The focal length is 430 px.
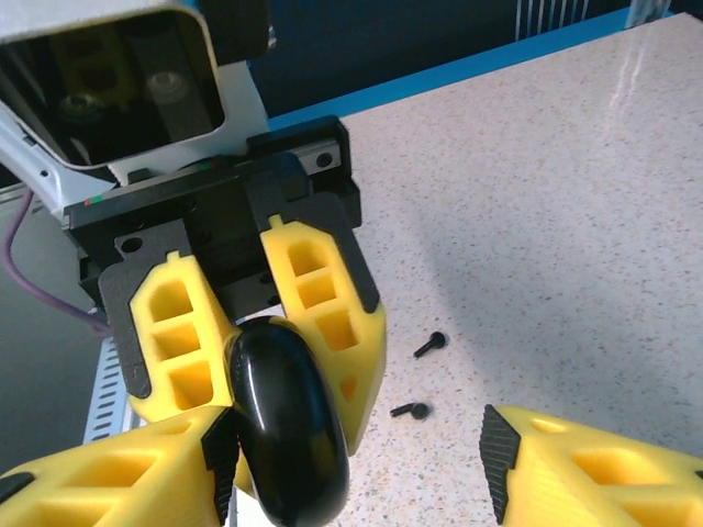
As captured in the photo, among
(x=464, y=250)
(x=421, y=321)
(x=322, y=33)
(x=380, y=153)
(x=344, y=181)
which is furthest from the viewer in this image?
(x=322, y=33)

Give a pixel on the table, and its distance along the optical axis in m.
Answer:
(571, 198), 0.469 m

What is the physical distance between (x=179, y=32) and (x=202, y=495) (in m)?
0.088

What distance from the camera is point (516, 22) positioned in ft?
2.227

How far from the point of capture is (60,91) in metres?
0.087

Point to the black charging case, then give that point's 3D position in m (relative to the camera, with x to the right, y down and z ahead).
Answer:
(288, 422), at (-0.013, 0.030, 0.085)

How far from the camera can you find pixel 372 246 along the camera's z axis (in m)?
0.486

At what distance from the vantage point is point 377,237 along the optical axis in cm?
49.3

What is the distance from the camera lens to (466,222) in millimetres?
479

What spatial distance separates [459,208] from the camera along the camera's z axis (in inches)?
19.48

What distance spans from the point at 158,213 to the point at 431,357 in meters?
0.306

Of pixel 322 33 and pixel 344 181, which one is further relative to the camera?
pixel 322 33

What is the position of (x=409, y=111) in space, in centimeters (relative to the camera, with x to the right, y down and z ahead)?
(8.2, -23.0, 63.0)

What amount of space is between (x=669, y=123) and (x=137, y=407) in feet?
2.042

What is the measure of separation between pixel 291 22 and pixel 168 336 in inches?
24.65

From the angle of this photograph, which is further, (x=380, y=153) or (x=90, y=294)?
(x=380, y=153)

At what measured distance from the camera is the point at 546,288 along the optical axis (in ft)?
1.342

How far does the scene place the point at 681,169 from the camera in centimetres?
46.2

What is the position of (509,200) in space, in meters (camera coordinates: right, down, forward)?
(0.177, -0.077, 0.486)
